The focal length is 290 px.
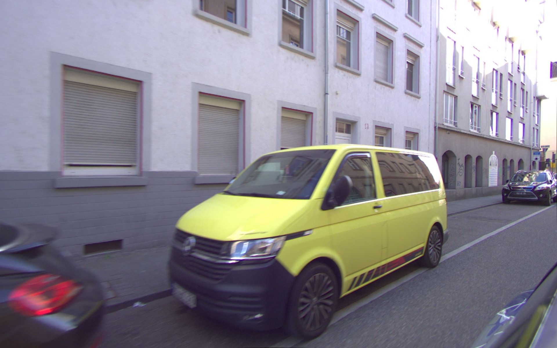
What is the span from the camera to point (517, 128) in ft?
69.2

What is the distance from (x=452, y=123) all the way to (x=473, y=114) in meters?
3.18

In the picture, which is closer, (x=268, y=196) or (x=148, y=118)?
(x=268, y=196)

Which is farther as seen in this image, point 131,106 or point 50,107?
point 131,106

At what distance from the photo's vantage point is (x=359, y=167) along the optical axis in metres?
3.86

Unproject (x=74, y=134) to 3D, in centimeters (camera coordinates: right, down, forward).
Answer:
(-315, -55, 454)

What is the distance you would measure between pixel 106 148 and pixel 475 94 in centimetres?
1827

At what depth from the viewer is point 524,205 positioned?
42.4 ft

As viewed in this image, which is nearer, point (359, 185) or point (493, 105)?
point (359, 185)

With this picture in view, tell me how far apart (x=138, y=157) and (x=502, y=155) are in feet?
73.2

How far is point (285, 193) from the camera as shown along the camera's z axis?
2.96m

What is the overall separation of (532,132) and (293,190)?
1178 inches

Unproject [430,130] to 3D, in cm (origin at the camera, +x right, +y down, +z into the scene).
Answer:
(681, -171, 1260)

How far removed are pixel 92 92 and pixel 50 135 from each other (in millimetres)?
946

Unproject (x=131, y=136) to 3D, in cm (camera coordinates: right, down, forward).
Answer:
(-254, -58, 510)

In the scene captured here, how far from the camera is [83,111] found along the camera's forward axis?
462 centimetres

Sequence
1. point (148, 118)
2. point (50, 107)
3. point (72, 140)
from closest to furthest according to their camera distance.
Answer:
point (50, 107), point (72, 140), point (148, 118)

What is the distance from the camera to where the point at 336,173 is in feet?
10.2

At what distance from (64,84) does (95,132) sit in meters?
0.80

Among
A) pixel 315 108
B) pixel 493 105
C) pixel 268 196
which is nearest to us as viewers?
pixel 268 196

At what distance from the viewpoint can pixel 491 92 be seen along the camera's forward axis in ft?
57.5

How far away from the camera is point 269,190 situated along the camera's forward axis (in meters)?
3.17

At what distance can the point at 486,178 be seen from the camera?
1730 centimetres
